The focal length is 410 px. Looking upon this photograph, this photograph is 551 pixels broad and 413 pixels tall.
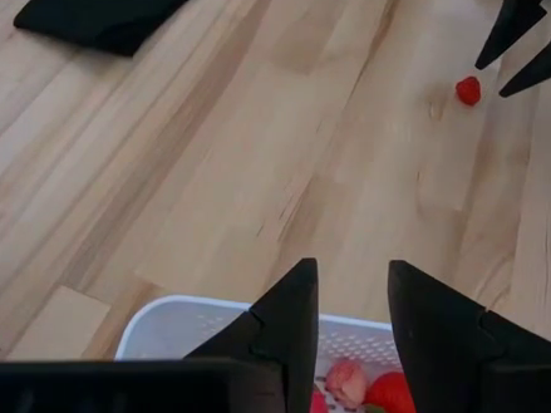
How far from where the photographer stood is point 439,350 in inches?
2.76

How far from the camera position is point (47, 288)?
30.6cm

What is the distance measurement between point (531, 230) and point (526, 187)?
0.146 feet

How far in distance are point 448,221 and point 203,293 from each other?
0.689 ft

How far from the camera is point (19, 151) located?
1.175 ft

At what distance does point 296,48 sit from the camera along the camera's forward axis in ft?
1.395

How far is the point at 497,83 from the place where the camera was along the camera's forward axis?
1.364ft

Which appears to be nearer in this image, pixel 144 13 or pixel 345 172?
pixel 345 172

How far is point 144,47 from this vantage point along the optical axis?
418mm

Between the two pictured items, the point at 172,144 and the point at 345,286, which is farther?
the point at 172,144

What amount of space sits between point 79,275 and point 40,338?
1.85 inches

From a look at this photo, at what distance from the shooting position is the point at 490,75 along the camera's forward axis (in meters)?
0.420

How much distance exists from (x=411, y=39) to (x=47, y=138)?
14.77 inches

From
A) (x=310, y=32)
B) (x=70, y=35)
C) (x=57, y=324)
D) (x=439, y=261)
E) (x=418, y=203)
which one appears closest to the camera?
(x=57, y=324)

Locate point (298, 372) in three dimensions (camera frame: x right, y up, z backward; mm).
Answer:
(4, -28, -69)

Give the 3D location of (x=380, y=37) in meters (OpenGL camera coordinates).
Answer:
(0.117, 0.187, -0.439)

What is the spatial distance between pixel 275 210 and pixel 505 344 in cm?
28.2

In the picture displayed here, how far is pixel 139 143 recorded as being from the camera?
1.198 feet

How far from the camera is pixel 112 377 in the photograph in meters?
0.036

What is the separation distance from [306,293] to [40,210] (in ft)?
1.029

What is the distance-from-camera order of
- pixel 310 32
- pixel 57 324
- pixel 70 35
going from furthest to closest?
pixel 310 32 > pixel 70 35 > pixel 57 324

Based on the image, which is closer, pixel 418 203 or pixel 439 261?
pixel 439 261

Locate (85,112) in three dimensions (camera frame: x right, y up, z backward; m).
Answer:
(-0.167, 0.083, -0.379)
